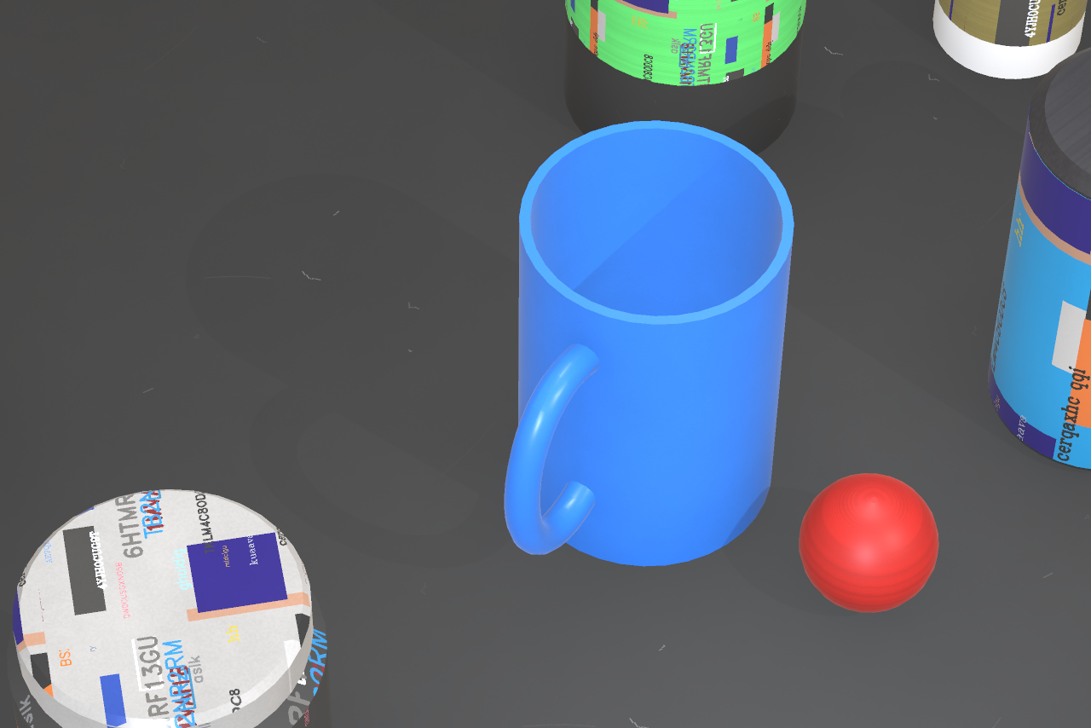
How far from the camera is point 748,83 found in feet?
3.81

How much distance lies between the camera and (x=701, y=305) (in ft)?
3.61

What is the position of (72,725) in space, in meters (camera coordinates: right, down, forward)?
(-0.117, 0.089, 0.918)

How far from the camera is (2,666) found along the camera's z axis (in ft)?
3.48

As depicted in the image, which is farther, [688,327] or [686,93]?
[686,93]

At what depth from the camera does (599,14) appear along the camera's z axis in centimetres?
114.6

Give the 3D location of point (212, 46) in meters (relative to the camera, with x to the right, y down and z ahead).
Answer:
(-0.109, -0.104, 1.218)

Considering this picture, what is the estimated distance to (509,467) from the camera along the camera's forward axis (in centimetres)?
101.4

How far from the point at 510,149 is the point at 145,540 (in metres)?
0.28

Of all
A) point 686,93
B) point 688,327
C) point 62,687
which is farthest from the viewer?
point 686,93

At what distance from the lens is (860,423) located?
111.9cm

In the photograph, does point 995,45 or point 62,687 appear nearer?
point 62,687

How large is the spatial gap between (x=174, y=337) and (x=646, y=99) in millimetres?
164

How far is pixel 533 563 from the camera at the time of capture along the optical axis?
3.556ft

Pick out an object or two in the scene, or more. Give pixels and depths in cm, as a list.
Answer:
- mug (642, 384): 102.0 cm

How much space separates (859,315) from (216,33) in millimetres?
237

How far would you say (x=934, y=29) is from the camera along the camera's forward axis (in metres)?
1.23

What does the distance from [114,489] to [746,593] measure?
18.9cm
